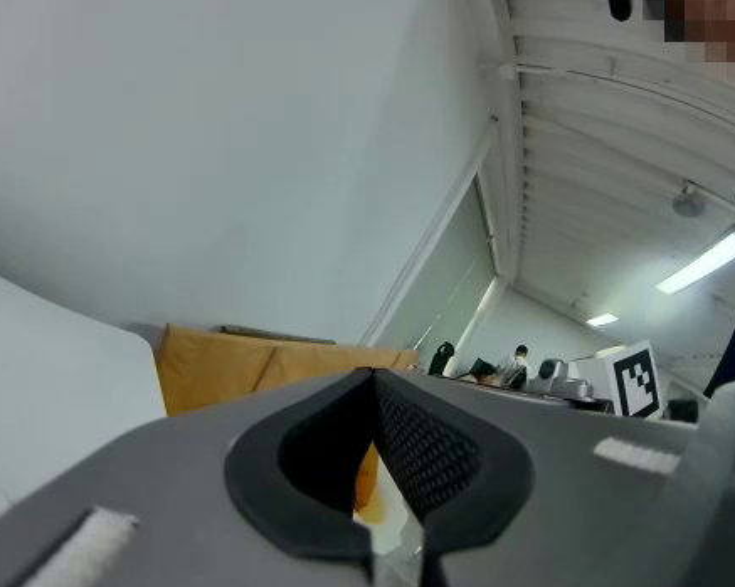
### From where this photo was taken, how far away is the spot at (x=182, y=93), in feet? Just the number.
1.2

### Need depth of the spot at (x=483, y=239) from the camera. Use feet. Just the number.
9.9

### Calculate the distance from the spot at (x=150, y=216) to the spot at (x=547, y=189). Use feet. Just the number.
9.2

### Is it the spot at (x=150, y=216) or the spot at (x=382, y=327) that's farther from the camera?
spot at (x=382, y=327)

